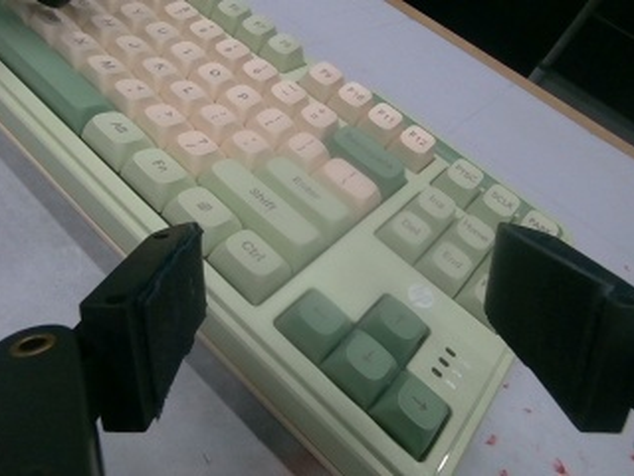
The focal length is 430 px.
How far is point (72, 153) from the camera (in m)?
0.153
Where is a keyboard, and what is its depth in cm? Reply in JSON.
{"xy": [165, 102], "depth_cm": 18.0}
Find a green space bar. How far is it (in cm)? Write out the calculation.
Position in the image: (70, 94)
Opposite edges: (13, 70), (42, 40)
Size in the image = √((42 - 13)² + (70 - 40)²) = 42 px
Physical size ≈ 1.7 cm
Depth = focal length · physical size / size in the image = 430 · 1.7 / 42 = 17.4 cm
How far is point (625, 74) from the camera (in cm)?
135.3
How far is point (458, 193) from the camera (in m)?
0.188
